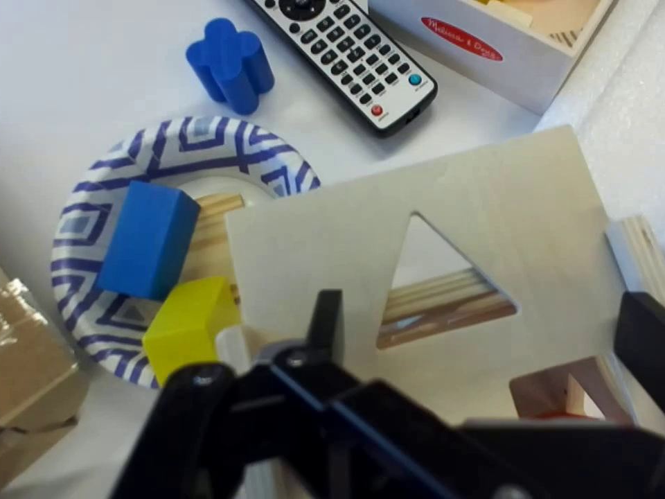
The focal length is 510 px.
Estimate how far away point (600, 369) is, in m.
0.166
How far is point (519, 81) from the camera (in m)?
0.311
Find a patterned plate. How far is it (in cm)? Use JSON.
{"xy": [192, 153], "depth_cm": 29.5}
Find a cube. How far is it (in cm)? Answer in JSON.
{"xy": [148, 247], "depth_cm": 26.1}
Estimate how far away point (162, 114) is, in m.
0.329
